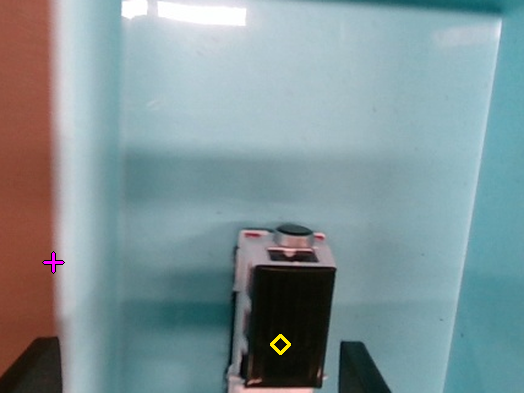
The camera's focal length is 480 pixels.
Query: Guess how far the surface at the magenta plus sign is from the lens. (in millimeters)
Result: 275mm or so.
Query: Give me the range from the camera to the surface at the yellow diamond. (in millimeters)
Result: About 250mm.
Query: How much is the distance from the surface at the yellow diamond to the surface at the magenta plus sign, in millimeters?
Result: About 141mm apart.
